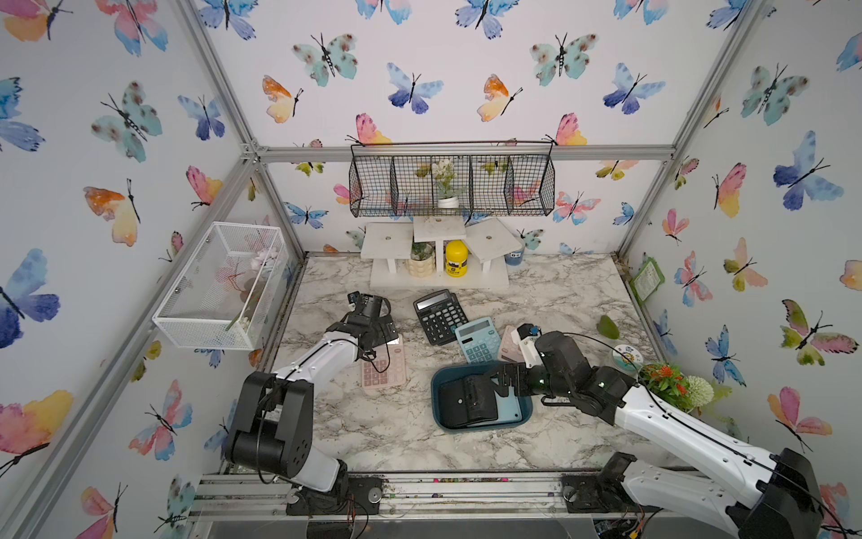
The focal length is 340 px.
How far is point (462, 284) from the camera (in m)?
1.130
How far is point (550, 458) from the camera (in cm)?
80.7
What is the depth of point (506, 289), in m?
1.136
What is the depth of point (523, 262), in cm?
121.8
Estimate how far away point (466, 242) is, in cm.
105.5
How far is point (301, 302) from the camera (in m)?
1.100
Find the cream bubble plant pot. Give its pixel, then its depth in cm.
(421, 262), 109.3 cm
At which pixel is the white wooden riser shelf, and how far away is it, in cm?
(389, 247), 104.2 cm
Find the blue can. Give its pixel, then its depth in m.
(515, 258), 1.169 m
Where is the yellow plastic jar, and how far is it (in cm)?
(456, 252), 107.2 cm
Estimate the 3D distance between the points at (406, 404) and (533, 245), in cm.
70.2
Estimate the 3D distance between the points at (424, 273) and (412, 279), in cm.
4.6
